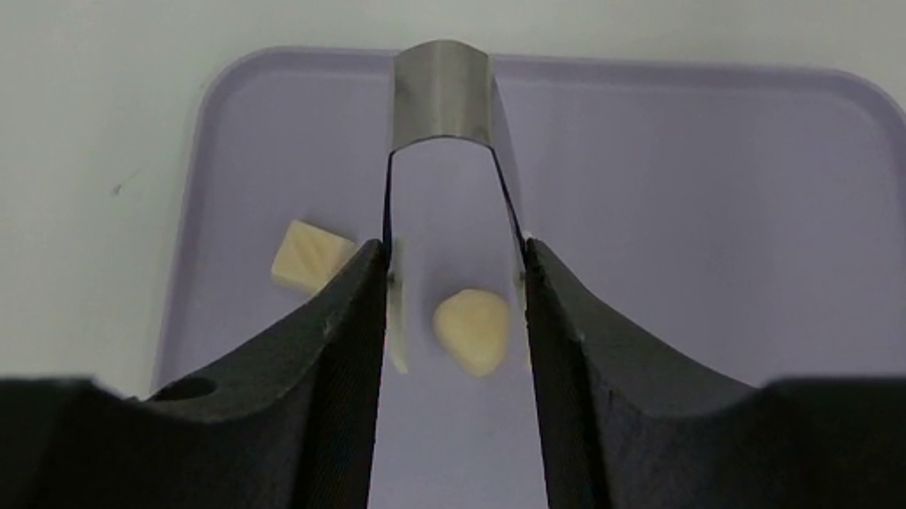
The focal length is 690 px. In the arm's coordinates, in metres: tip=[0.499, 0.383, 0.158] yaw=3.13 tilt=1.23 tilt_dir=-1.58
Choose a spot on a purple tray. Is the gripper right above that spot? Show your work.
Purple tray: pixel (738, 206)
Spot straight below the gripper: (463, 334)
Offset right in the picture ≈ 0.117 m
Offset up in the picture ≈ 0.052 m
Picture right, in the arm's axes = (cos(yaw), sin(yaw)) = (cos(3.13), sin(3.13)) = (-1.000, 0.012)
Picture up, in the arm's axes = (-sin(yaw), cos(yaw)) = (-0.012, -1.000)
Move = offset right × picture right + offset up × picture up = 0.117 × (-1.000, 0.012) + 0.052 × (-0.012, -1.000) = (-0.118, -0.051) m
Goal = tip + move = (0.499, 0.383) + (-0.118, -0.051) = (0.381, 0.332) m
Length of the move = √((-0.118)² + (-0.051)²) = 0.129 m
Lined up (within 0.02 m)? 0.129 ≥ 0.02, so no
